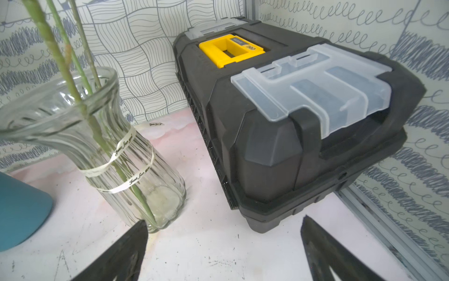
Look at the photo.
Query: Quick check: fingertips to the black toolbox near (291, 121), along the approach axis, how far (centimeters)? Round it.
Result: 5
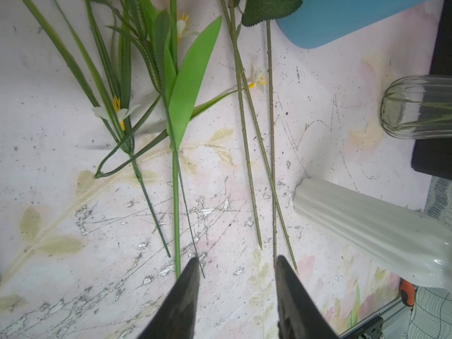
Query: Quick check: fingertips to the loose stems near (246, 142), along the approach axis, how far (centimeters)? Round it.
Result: 15
